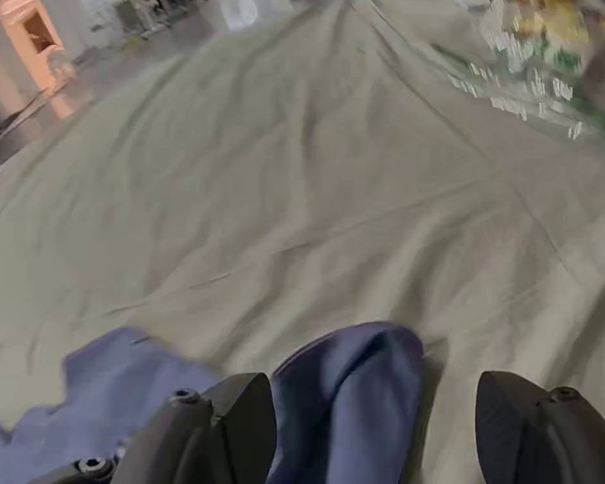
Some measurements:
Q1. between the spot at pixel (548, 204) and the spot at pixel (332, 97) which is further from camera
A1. spot at pixel (332, 97)

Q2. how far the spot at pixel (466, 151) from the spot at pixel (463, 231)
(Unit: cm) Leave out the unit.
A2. 8.0

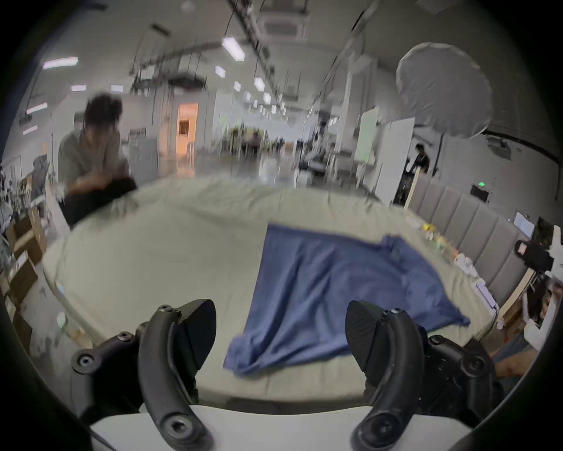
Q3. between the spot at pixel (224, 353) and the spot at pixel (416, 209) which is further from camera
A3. spot at pixel (416, 209)

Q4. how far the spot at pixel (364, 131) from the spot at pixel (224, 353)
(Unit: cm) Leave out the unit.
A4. 503.7

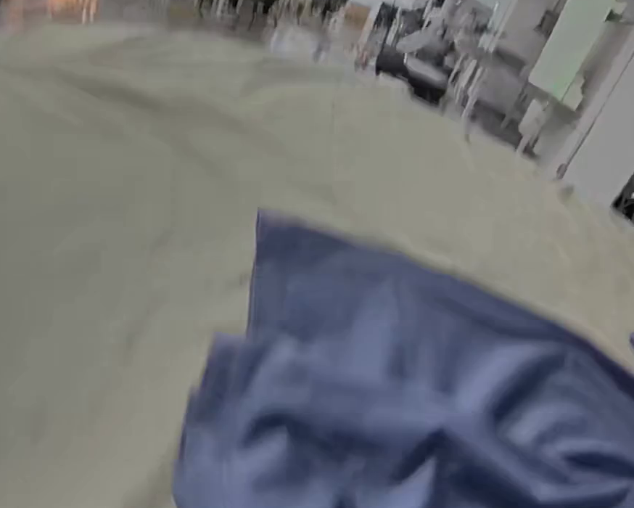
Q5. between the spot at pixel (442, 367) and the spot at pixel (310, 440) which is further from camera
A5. spot at pixel (442, 367)

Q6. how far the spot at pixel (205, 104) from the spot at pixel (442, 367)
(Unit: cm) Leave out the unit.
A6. 41.7

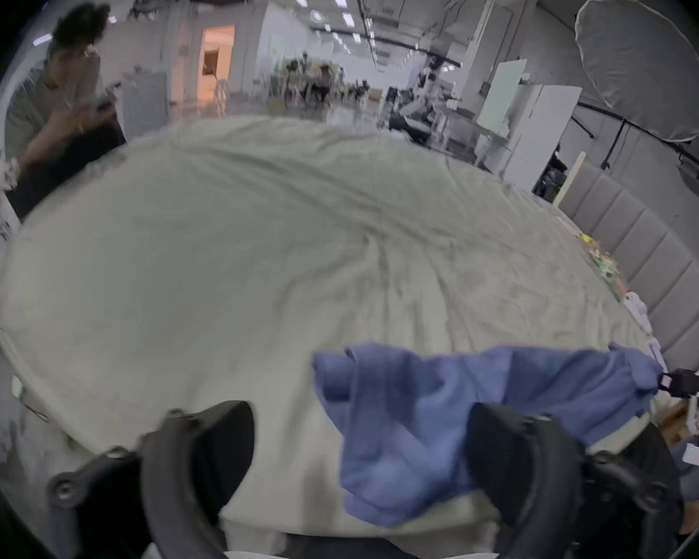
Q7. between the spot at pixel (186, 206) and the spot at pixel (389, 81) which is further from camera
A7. spot at pixel (389, 81)

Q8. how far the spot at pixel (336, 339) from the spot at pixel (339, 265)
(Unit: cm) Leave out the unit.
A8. 8.9

